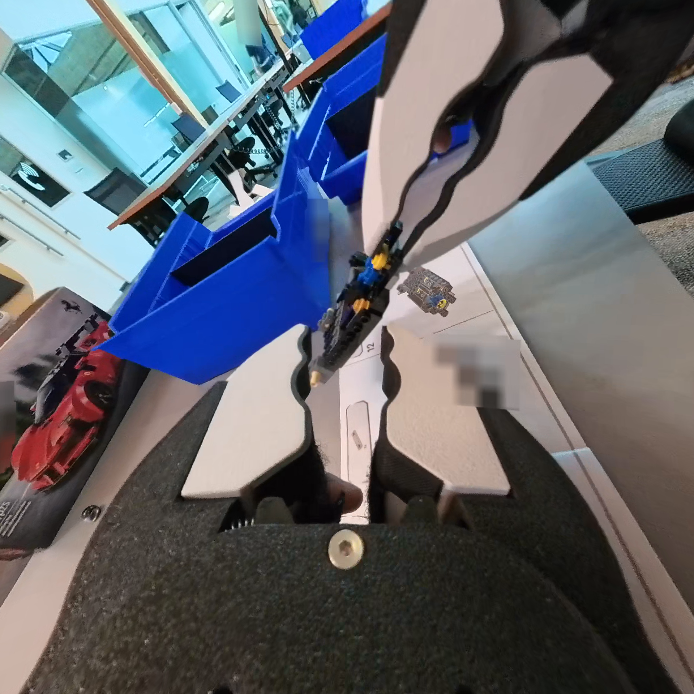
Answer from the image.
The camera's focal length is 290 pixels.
Of the point at (106,288) and the point at (171,683), the one in front from the camera's view is the point at (171,683).
Of the point at (34,84) and the point at (588,615), the more distant from the viewpoint is the point at (34,84).
The distance between the lens and the point at (635,254) is 171 mm.
Along the camera's viewing axis, the point at (36,438) is 310 mm out.
The camera sees the point at (203,340) at a depth of 275 mm.
